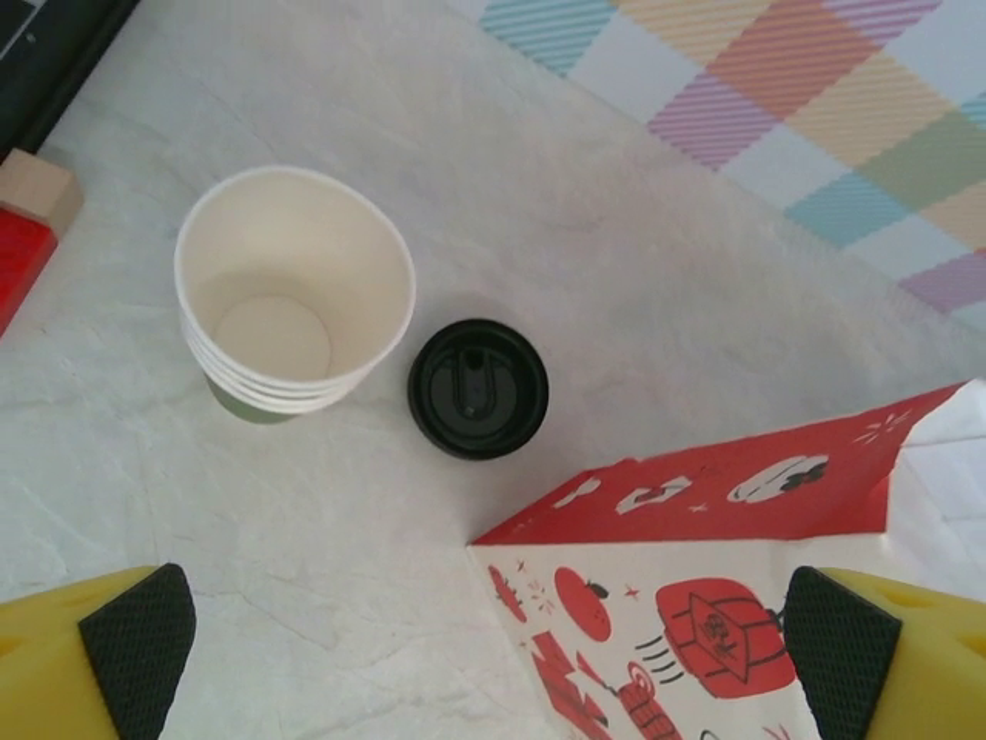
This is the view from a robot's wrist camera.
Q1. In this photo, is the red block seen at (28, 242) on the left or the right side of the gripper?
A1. left

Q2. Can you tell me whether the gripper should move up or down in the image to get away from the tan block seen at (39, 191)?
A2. down

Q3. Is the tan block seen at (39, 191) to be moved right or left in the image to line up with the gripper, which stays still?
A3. right

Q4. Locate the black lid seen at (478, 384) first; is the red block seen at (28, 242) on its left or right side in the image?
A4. left

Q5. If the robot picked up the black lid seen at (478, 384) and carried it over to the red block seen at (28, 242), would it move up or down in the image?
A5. up

